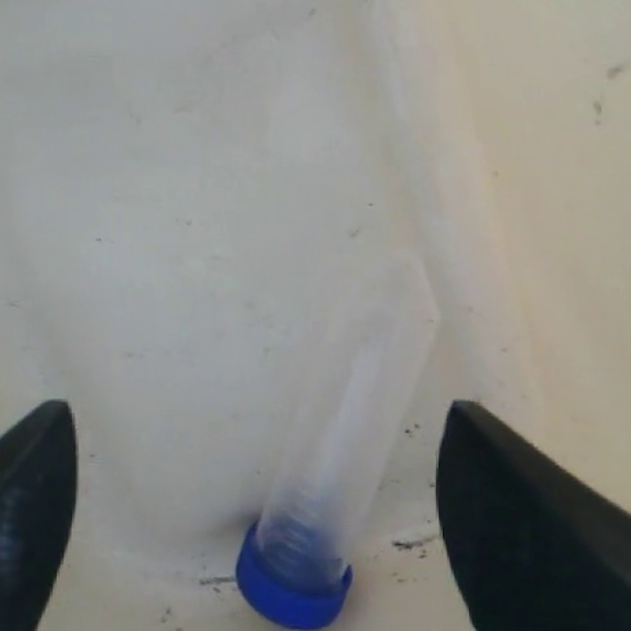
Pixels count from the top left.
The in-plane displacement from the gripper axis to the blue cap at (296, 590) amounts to 0.010 meters right and 0.082 meters down.
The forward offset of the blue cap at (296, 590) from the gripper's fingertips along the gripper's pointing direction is 0.051 meters.
